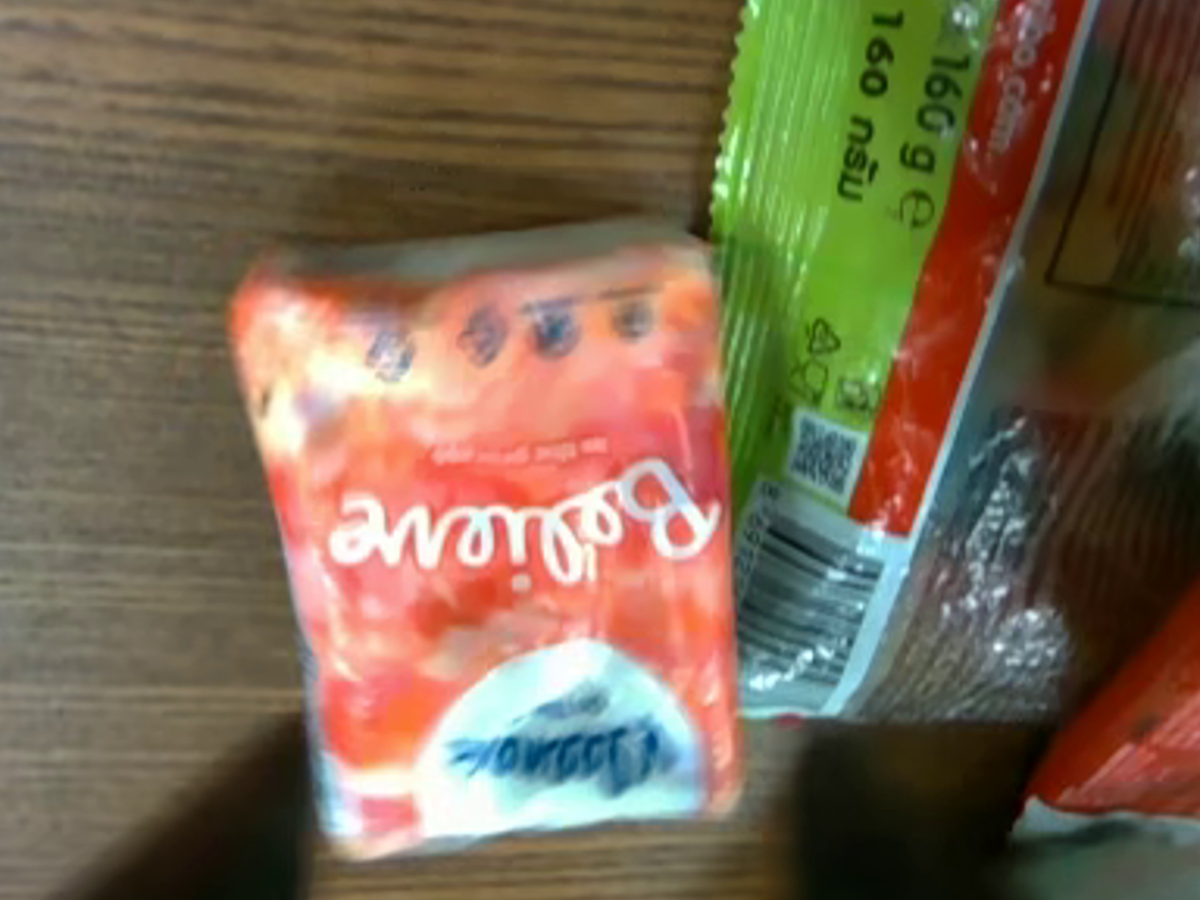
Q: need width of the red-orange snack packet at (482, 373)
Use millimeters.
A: Maybe 47 mm.
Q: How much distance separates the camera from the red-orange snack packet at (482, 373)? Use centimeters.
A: The depth is 10.5 cm.
